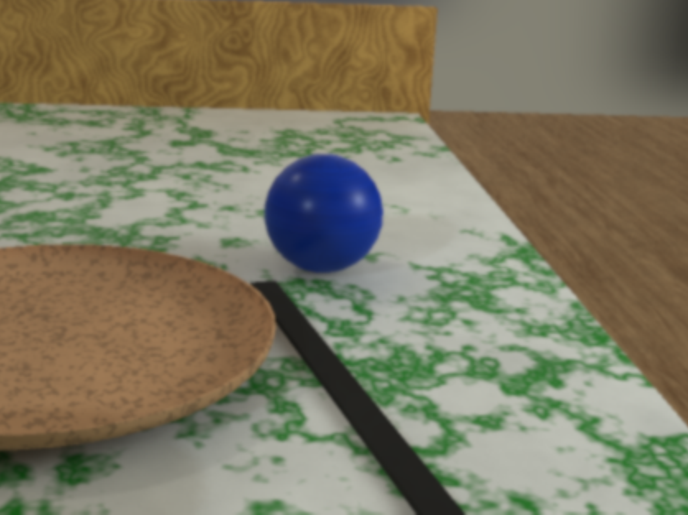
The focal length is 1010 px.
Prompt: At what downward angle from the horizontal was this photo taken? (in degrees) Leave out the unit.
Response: 19

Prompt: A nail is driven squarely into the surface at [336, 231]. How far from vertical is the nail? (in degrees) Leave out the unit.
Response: 90

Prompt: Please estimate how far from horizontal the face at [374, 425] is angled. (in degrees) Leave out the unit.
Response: 0

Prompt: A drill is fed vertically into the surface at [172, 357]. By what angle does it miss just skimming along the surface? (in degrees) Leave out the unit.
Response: 90

